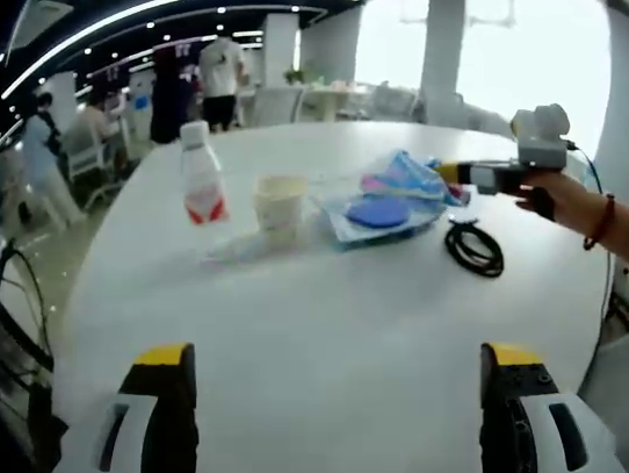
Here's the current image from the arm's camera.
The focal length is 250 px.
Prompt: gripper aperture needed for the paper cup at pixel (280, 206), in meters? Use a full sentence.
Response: The paper cup at pixel (280, 206) has a width of 0.058 meters.

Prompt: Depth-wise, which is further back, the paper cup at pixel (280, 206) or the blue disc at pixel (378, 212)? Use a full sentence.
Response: Of the paper cup at pixel (280, 206) and the blue disc at pixel (378, 212), the camera is farther from the blue disc.

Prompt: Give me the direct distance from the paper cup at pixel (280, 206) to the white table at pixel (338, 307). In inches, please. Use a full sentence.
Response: As the crow flies, the paper cup at pixel (280, 206) to the white table at pixel (338, 307) is 5.2 inches.

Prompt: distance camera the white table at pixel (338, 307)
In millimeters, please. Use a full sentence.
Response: The depth of the white table at pixel (338, 307) is 260 millimeters.

